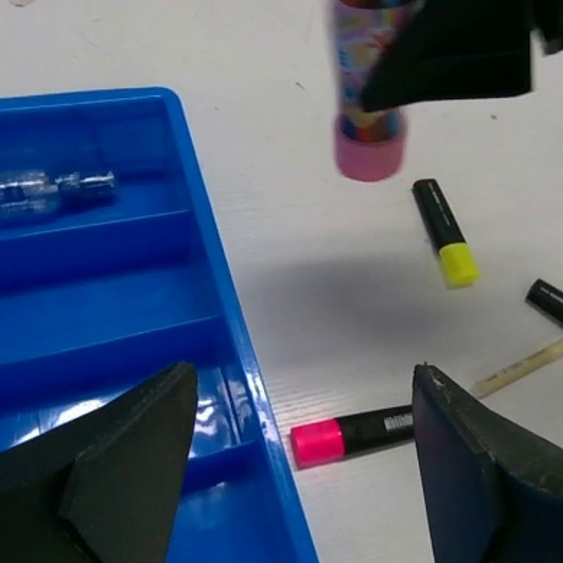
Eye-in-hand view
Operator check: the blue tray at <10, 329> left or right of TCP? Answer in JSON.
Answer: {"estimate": "left"}
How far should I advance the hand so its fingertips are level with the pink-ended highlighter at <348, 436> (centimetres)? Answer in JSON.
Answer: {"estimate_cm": 10.1}
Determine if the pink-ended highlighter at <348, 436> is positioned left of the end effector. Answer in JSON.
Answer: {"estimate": false}
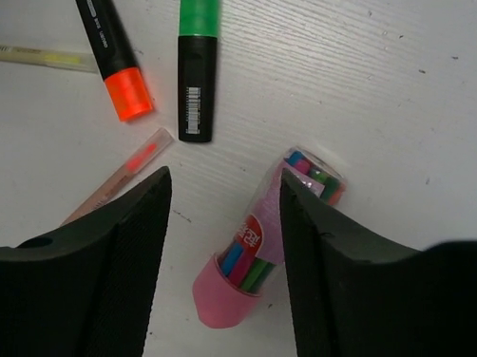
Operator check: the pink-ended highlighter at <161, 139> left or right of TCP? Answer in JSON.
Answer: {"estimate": "left"}
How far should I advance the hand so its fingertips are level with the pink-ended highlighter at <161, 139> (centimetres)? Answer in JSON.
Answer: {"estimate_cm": 8.7}
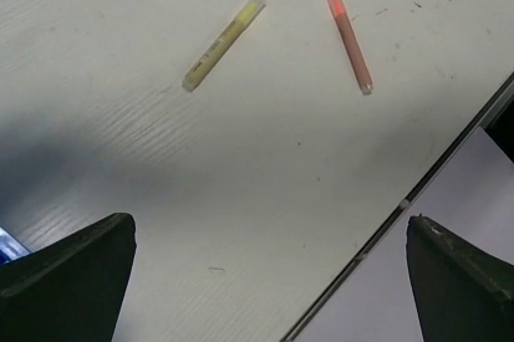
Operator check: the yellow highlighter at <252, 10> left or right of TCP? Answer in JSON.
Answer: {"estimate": "left"}
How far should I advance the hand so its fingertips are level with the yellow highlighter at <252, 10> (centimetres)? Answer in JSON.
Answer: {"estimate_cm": 32.0}
